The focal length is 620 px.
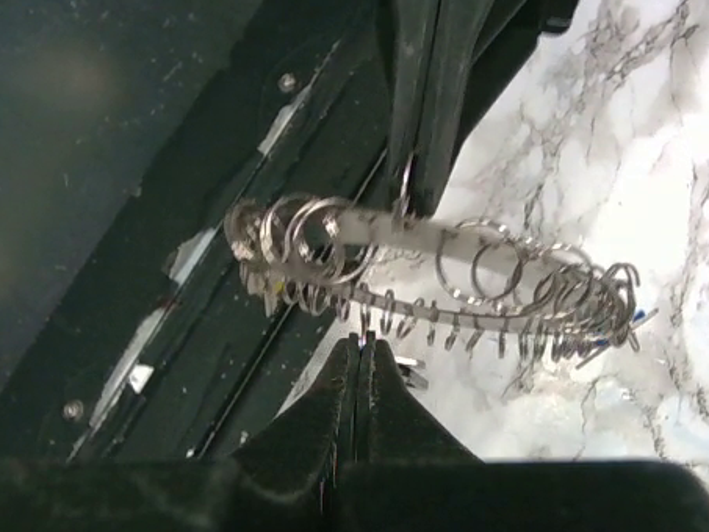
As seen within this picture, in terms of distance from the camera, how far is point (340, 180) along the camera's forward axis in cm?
38.7

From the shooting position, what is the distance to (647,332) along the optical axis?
0.341m

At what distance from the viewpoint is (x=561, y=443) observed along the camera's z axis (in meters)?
0.333

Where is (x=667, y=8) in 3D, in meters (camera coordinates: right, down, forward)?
(0.204, -0.168, 0.389)

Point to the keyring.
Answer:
(479, 285)

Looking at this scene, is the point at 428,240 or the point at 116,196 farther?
the point at 116,196

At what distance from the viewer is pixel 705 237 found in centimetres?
35.0

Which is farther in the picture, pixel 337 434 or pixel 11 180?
pixel 11 180

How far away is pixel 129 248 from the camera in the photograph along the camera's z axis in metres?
0.388

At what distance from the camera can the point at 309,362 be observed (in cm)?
36.0

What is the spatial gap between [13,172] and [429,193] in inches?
14.11

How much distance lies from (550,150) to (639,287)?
0.322 ft

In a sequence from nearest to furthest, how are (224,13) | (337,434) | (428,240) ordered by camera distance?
(337,434)
(428,240)
(224,13)

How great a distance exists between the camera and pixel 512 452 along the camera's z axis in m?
0.335

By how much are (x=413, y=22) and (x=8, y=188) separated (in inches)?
14.12

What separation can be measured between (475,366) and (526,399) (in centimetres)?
3.4

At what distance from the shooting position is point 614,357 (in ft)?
1.116

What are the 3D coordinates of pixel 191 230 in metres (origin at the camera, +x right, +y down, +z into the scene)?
(-0.100, -0.022, 0.386)
